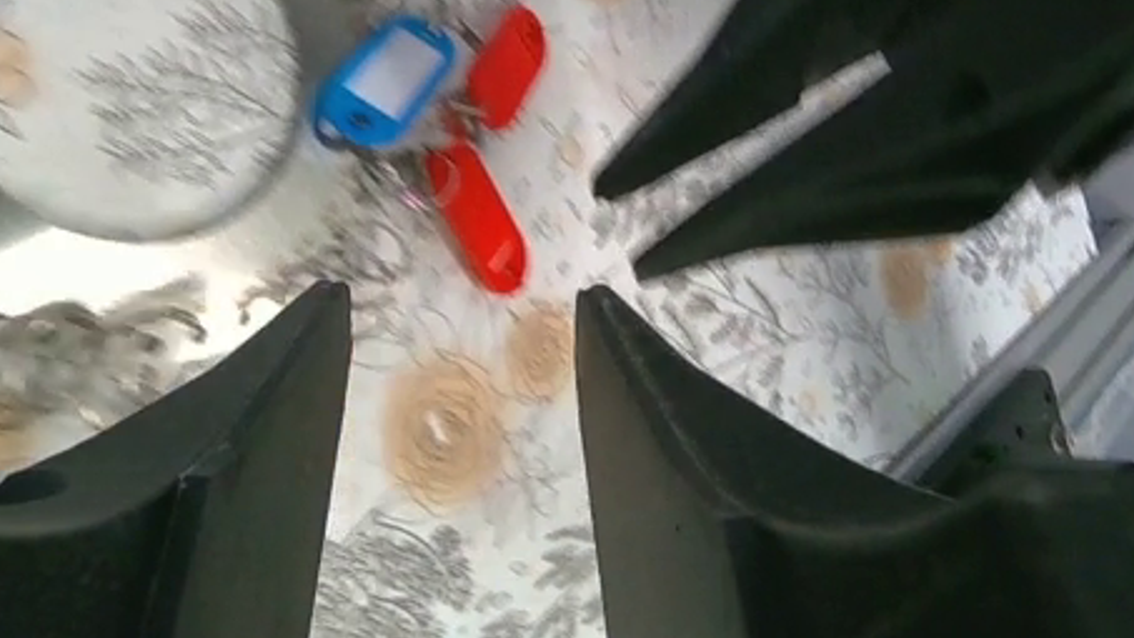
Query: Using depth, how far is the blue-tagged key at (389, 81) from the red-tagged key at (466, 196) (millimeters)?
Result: That's roughly 41 millimeters.
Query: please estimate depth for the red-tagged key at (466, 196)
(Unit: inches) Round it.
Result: Roughly 11 inches from the viewpoint.
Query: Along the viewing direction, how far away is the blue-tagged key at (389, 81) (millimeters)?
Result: 252 millimeters, roughly.
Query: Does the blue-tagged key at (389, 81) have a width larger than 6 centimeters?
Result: No.
